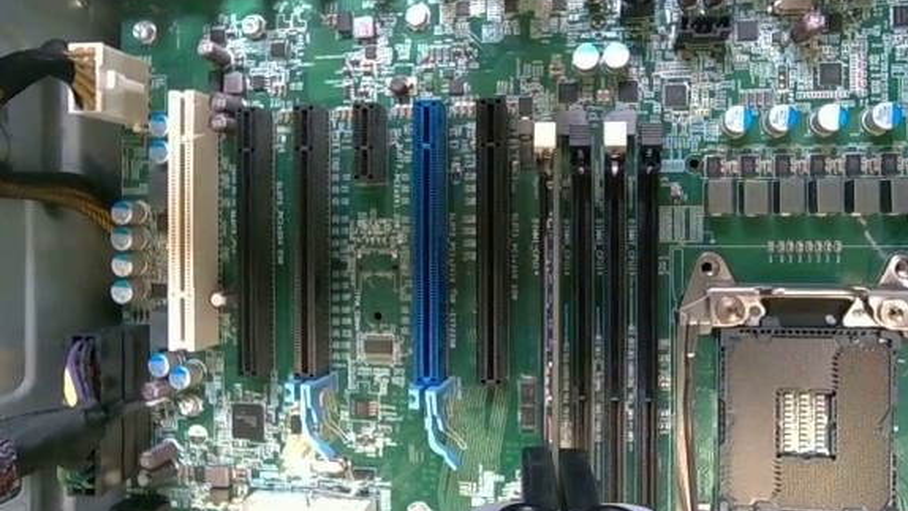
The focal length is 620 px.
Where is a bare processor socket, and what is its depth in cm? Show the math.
Position in the image: (807, 416)
Edge pixels: (720, 425), (891, 425)
Span in pixels = 891 - 720 = 171 px
True span ≈ 5.0 cm
Distance from the camera = focal length · true span / span in pixels = 620 · 5.0 / 171 = 18.1 cm
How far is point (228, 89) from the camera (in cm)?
21.4
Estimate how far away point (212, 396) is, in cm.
21.8
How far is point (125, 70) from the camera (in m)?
0.21
